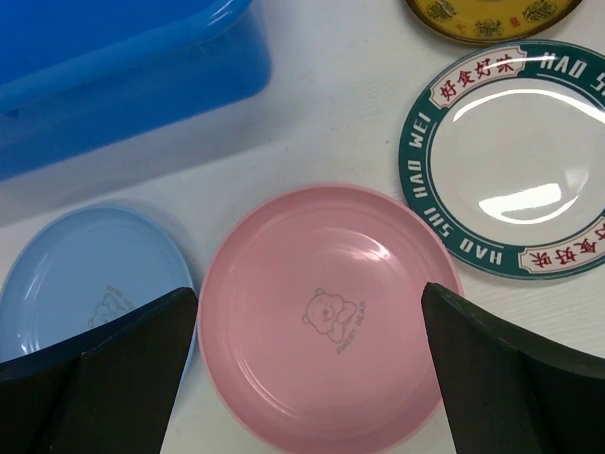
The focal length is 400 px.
Where's the gold plate seen at <474, 22> relative to the claw, left or right?
Right

How far does the camera sit from the gold plate seen at <474, 22>? No need to be exact.
About 12 inches

